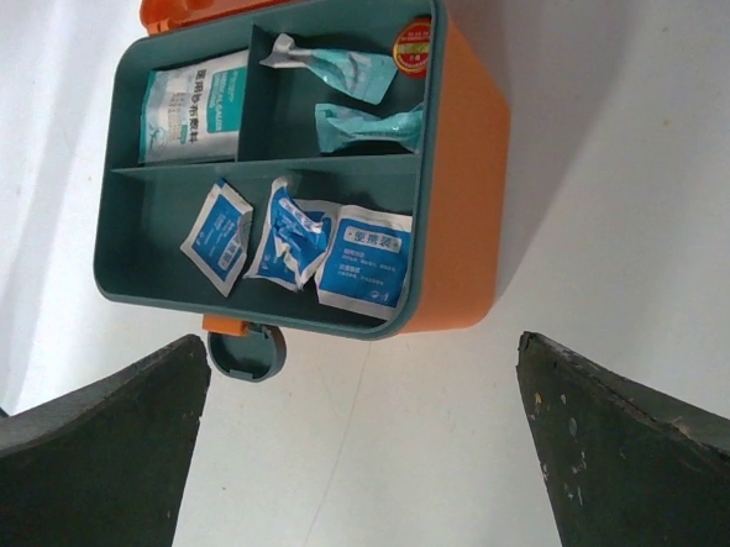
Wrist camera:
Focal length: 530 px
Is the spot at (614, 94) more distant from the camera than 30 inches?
no
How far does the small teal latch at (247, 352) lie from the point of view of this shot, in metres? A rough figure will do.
0.29 metres
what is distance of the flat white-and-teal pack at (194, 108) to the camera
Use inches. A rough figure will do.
12 inches
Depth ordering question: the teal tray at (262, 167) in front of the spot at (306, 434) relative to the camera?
yes
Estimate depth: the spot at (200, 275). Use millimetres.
309 millimetres
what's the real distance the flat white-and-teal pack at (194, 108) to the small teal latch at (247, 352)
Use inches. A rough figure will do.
6 inches
